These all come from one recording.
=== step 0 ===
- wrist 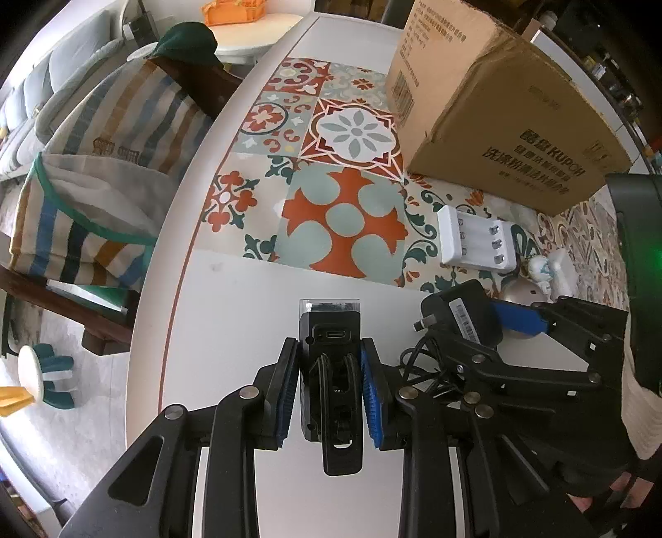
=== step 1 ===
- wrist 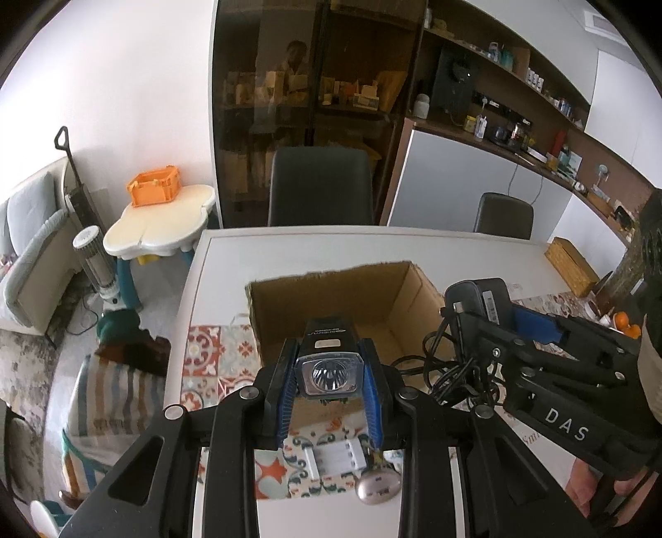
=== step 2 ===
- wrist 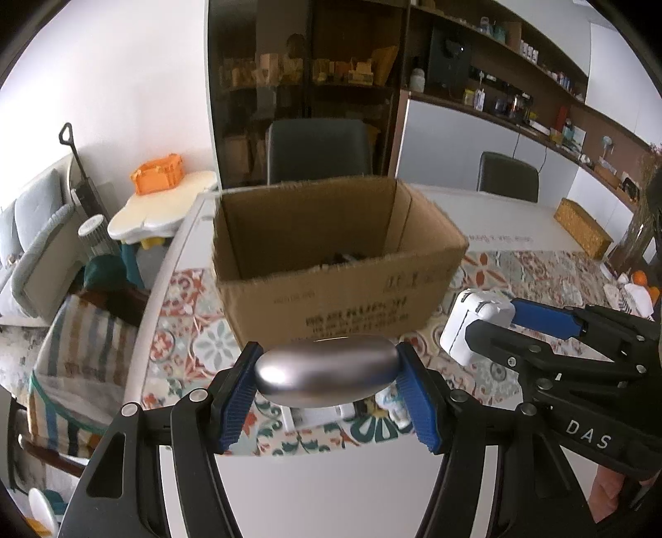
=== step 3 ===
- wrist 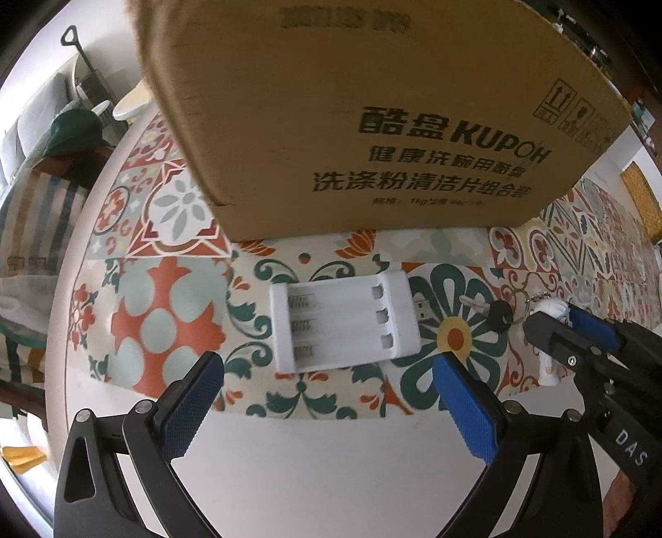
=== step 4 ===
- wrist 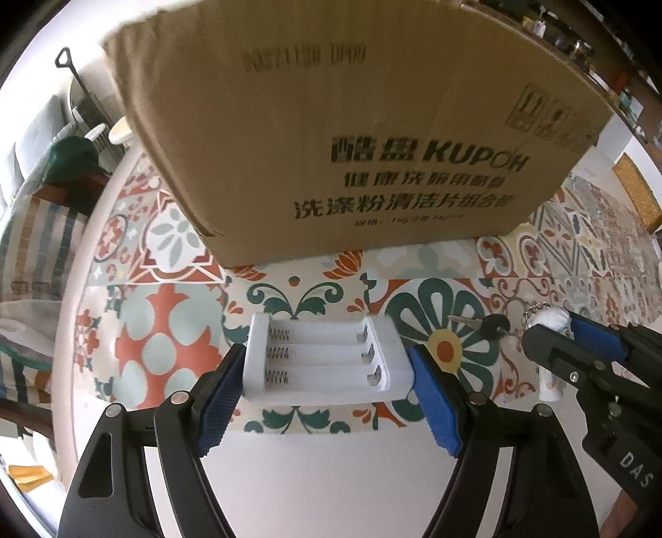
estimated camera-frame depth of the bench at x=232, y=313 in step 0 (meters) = 0.16
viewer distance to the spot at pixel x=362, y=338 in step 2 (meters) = 0.10
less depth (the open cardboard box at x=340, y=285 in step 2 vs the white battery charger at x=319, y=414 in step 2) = open cardboard box
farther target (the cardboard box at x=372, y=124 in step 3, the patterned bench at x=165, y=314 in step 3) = patterned bench
